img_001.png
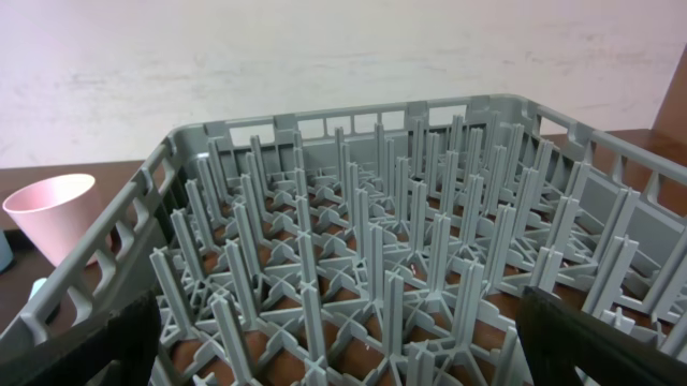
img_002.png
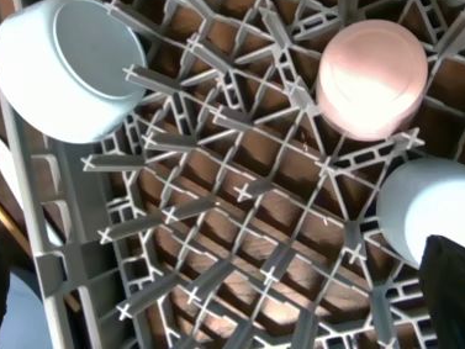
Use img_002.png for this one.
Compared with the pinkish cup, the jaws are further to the left in the image.
